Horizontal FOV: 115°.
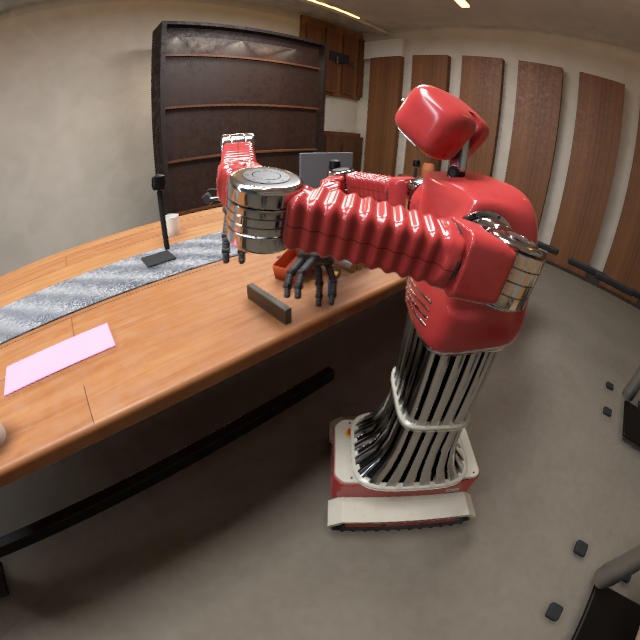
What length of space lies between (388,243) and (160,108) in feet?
10.829

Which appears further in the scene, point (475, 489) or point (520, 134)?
point (520, 134)

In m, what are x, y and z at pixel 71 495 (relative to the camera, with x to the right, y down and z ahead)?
(-1.072, 0.757, 0.936)

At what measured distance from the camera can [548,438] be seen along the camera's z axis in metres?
1.302

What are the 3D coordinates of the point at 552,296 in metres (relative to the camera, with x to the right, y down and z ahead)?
(2.419, -0.244, 2.713)

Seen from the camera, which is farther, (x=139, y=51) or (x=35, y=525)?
(x=139, y=51)

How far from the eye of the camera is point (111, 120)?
2.606m

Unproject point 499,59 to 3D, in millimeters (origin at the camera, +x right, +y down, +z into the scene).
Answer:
(2413, -3502, 2796)

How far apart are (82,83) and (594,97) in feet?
19.456

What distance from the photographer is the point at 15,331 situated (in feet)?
2.233

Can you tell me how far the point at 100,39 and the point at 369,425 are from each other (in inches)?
175.00

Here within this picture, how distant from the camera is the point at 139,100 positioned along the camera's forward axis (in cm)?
270.5

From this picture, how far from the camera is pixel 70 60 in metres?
1.862

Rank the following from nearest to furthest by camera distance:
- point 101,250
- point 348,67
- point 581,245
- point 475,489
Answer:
point 475,489 < point 101,250 < point 581,245 < point 348,67

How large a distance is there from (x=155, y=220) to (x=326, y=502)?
3859 millimetres

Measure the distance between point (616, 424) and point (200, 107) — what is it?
179.54 inches

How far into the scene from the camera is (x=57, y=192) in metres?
2.546

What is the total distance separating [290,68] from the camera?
125.40 inches

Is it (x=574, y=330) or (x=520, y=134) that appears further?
(x=520, y=134)

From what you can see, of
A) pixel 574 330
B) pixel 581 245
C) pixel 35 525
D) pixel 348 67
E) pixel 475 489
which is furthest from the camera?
pixel 348 67

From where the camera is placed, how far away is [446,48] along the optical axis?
130.64 inches

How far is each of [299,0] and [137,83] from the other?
2310mm

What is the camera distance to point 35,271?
1.068 m
